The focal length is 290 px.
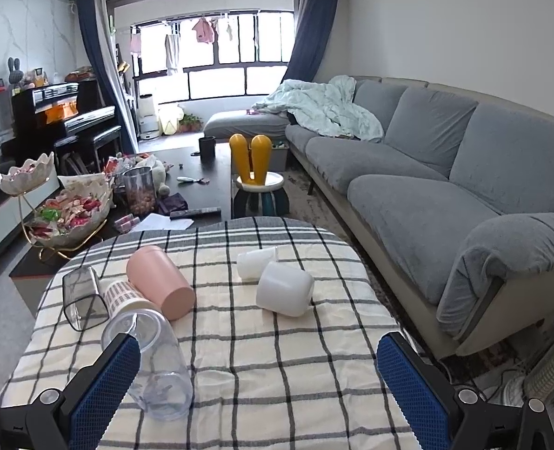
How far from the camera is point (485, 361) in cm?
75.7

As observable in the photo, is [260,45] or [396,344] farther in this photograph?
[260,45]

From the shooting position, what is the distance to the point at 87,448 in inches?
1.89

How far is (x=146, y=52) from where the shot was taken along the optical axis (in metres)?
3.59

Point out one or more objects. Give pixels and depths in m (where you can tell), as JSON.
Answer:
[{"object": "smaller white cup", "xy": [256, 262]}, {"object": "checked cloth", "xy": [254, 399], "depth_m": 0.269}, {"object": "grey sofa", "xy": [463, 194], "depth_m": 1.059}]

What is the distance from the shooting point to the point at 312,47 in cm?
287.8

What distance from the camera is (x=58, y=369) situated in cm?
26.4

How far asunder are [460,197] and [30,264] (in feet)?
5.11

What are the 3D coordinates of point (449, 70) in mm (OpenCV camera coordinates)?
(1162, -1065, 1463)

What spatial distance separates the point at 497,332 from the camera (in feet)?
1.74

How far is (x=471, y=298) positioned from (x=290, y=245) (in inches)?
16.60

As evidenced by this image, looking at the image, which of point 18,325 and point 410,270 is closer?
point 410,270

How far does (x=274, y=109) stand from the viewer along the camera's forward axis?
2.53 meters

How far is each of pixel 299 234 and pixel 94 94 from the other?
11.372ft

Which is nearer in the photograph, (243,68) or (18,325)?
(18,325)

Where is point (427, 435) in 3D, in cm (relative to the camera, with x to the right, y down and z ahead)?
(4.6, 5.9, 5.8)

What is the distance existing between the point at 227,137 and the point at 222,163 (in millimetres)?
1210

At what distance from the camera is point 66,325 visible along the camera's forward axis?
333 mm
